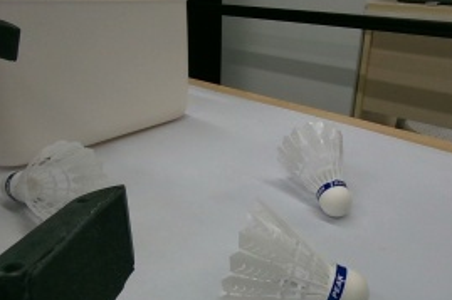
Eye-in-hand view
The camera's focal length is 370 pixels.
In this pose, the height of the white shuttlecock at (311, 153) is 0.055 m.
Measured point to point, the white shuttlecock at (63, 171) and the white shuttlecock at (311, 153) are 0.191 m apart.
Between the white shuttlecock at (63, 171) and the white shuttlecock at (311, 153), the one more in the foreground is the white shuttlecock at (63, 171).
